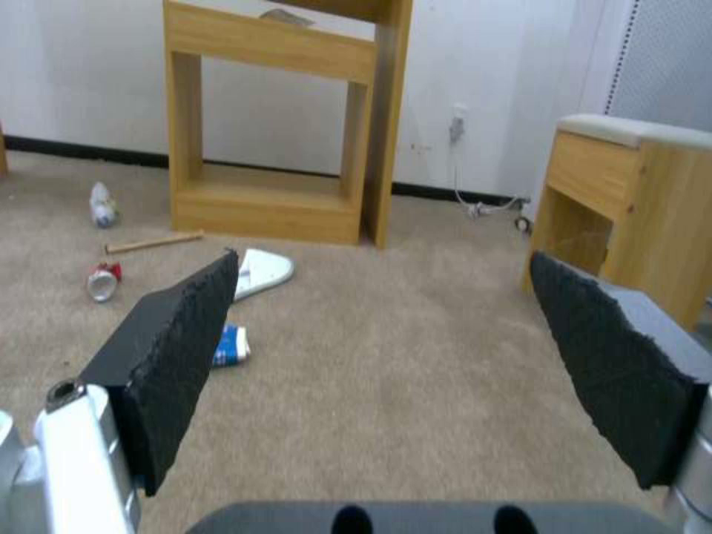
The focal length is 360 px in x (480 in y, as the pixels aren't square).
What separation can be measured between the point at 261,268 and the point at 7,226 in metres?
0.698

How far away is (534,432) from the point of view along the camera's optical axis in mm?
622

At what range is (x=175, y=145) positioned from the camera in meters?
1.011

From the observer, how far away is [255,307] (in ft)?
2.632

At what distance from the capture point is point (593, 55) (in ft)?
4.182

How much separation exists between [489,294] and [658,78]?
873 millimetres

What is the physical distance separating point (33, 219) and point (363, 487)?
1095 millimetres

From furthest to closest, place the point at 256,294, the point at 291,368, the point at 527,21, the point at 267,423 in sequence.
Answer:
1. the point at 527,21
2. the point at 256,294
3. the point at 291,368
4. the point at 267,423

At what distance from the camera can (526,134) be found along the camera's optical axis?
1.856 meters

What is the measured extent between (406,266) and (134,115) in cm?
128.8

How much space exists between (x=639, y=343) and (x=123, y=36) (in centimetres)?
185.2

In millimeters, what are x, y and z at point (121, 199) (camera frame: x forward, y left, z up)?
(1213, 815, 175)

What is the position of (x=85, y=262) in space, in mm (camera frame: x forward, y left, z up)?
(851, 659, 8)

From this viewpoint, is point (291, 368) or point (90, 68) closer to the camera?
point (291, 368)

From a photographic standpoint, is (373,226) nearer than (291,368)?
No

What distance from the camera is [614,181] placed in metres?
0.754

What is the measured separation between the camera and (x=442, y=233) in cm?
142.4

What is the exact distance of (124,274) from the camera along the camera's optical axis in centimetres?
83.4

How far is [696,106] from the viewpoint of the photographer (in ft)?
4.188

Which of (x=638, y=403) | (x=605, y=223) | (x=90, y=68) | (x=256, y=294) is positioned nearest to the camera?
(x=638, y=403)

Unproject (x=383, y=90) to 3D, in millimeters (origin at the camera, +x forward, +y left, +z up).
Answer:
(1155, -84, 430)

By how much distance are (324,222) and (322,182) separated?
0.300 m

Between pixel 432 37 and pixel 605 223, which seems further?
pixel 432 37
